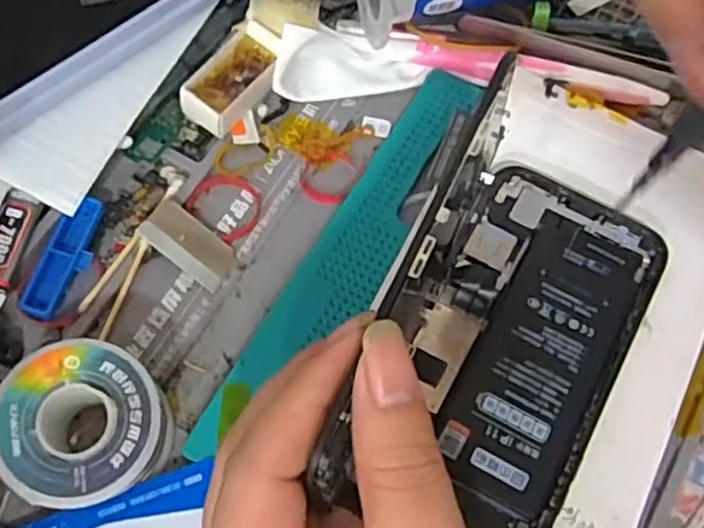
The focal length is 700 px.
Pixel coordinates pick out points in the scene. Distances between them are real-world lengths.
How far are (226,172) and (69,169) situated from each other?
0.064 metres

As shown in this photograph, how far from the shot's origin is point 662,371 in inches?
10.65

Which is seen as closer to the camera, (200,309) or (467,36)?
(200,309)

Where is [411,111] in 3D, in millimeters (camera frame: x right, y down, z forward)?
(26, -66, 316)

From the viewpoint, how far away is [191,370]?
0.868 feet

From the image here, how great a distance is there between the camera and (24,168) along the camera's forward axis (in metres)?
0.259

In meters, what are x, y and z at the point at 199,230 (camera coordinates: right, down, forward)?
(-0.061, -0.013, 0.282)

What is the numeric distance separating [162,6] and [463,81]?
132 mm

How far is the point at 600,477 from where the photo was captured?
251 millimetres

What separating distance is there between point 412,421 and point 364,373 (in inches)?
0.67

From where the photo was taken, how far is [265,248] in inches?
11.33

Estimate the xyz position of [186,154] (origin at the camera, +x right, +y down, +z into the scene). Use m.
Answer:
(-0.070, -0.046, 0.299)

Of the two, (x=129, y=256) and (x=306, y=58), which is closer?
(x=129, y=256)

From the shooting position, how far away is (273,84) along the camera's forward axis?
307mm

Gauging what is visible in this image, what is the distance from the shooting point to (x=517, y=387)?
25.6 cm

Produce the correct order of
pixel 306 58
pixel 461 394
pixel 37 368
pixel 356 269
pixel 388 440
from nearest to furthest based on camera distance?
1. pixel 388 440
2. pixel 37 368
3. pixel 461 394
4. pixel 356 269
5. pixel 306 58

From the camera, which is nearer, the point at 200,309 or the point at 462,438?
the point at 462,438

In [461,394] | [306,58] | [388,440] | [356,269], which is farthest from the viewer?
[306,58]

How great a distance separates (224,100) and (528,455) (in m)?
0.184

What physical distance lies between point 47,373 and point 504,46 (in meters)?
0.234

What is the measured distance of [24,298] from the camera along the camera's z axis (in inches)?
10.30

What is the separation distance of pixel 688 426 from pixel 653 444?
19 millimetres

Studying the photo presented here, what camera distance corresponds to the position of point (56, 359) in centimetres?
22.8
